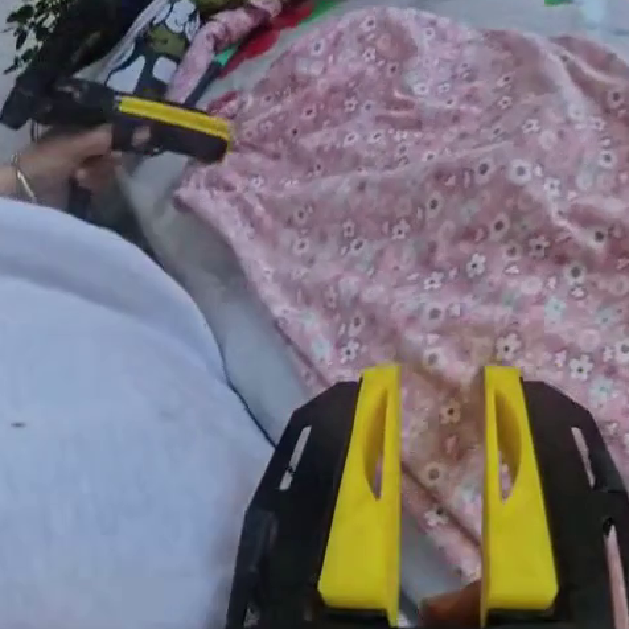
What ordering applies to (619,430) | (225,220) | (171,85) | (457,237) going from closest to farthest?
(619,430) < (457,237) < (225,220) < (171,85)

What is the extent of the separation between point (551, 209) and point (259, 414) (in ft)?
0.722

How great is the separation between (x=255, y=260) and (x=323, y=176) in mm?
81

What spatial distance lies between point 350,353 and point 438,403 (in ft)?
0.194

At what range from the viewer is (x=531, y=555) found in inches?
1.91

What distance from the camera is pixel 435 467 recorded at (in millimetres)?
161

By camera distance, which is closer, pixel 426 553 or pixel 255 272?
pixel 426 553

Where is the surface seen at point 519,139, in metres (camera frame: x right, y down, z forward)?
(0.119, -0.116, 0.196)

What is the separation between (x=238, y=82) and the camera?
0.453m

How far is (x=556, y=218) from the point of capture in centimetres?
16.7

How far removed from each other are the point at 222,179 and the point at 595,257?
332mm

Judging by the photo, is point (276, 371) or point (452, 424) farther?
point (276, 371)

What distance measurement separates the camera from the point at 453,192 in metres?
0.210

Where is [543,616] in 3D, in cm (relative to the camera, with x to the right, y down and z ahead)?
(3.6, 5.1, 4.0)

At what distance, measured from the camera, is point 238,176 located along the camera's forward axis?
0.352 metres

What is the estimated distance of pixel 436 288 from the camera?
0.194 m

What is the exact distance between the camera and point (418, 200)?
0.730 ft

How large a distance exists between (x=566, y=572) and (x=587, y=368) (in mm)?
125

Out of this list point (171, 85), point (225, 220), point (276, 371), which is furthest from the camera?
point (171, 85)

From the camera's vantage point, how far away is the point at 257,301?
0.886 feet

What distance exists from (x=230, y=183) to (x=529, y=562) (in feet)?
1.214

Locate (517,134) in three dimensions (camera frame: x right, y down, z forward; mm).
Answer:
(118, -120, 198)

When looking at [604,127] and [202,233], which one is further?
[202,233]
